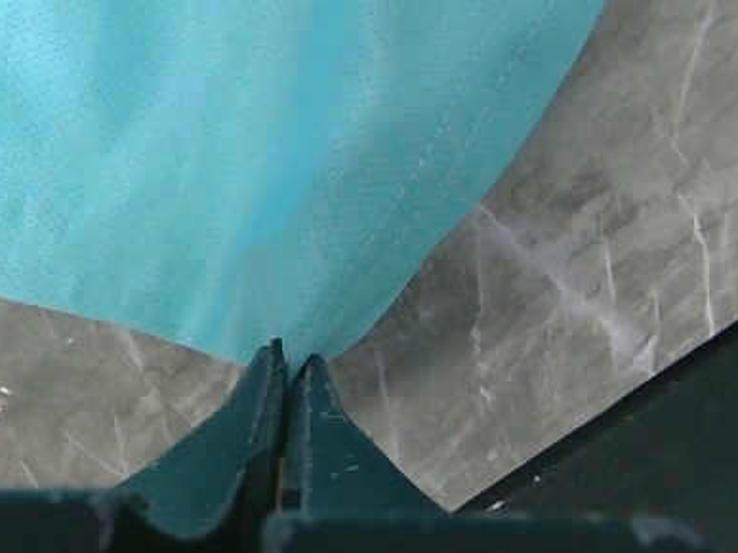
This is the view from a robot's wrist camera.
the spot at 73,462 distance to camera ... 173 millimeters
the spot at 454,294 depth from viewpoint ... 178 millimeters
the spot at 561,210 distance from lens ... 177 millimeters
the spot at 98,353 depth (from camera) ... 166 millimeters
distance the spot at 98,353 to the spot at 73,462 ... 29 millimeters
